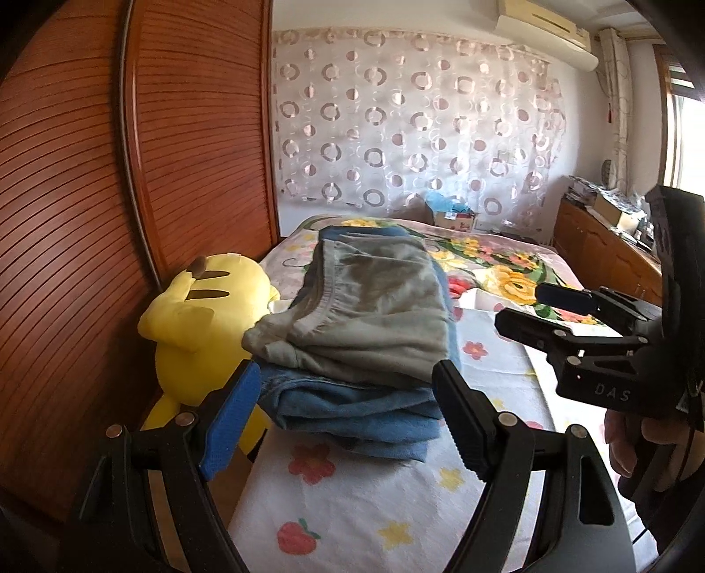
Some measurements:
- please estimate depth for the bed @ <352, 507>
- I'd say 0.164 m.
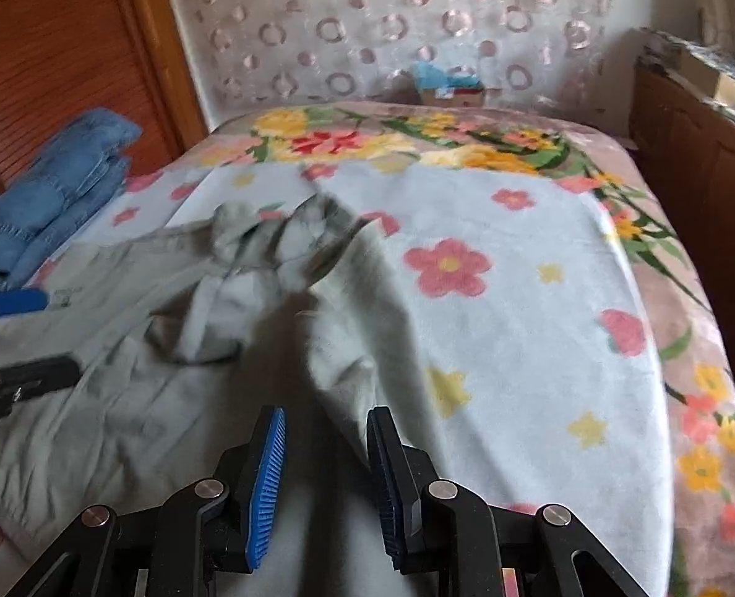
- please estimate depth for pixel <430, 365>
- I'd say 0.280 m.
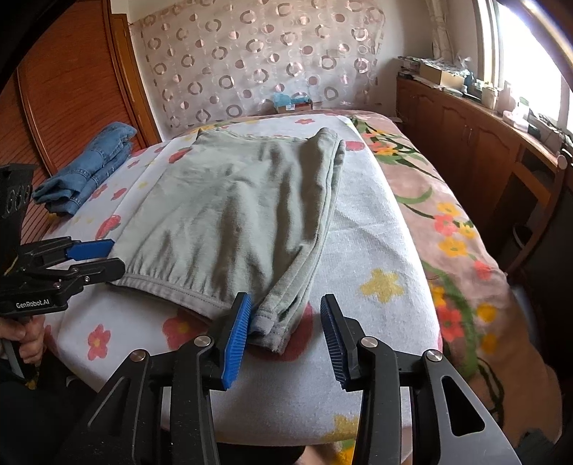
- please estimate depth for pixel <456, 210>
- I'd say 0.526 m.
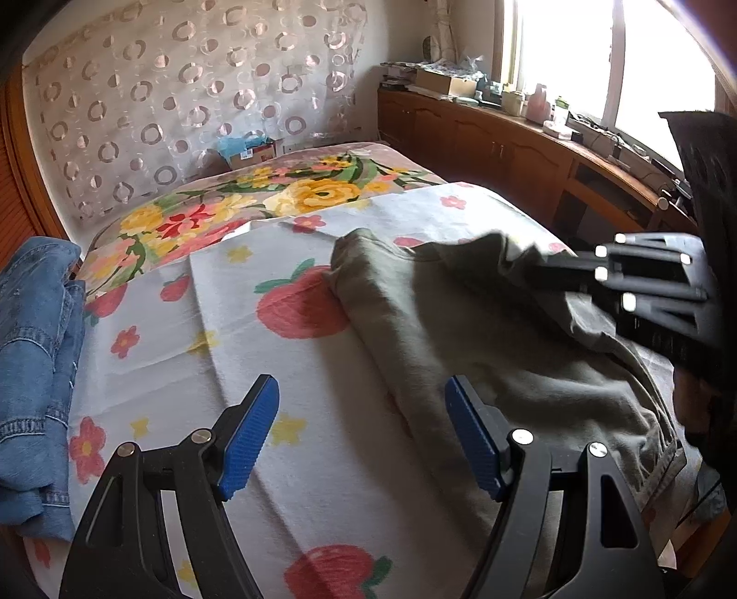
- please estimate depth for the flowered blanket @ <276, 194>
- I'd say 0.846 m.
